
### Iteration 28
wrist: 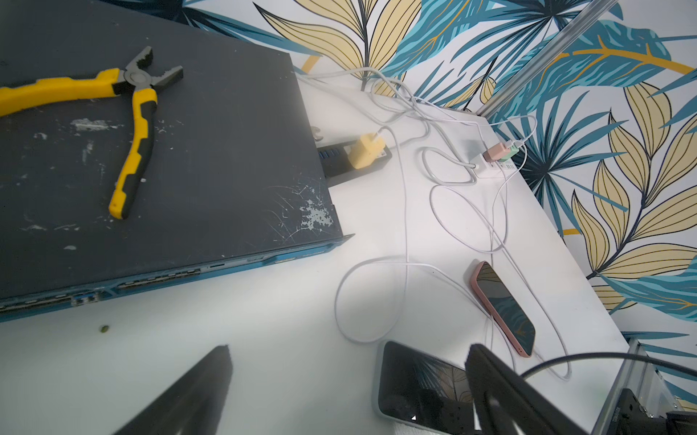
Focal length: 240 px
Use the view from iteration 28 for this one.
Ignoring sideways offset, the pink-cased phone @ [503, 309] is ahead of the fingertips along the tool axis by 25.3 cm.

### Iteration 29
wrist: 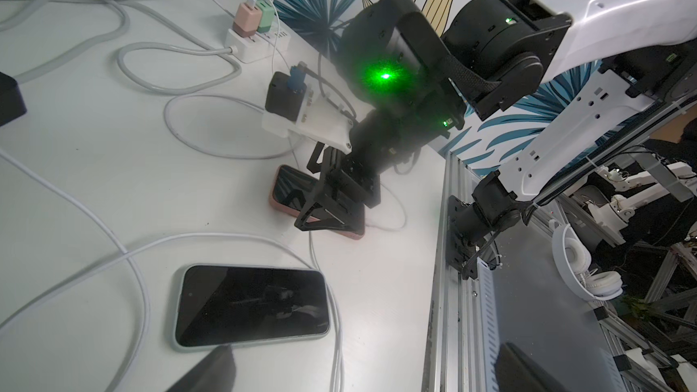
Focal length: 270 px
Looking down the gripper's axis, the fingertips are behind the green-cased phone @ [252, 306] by 14.0 cm.

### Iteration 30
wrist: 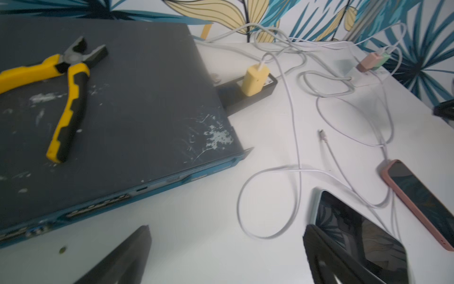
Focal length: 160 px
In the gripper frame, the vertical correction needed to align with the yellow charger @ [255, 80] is 5.2 cm up.
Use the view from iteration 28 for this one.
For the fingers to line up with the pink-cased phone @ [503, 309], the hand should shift 27.5 cm right.
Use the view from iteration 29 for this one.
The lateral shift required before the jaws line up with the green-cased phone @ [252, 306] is 11.3 cm left.
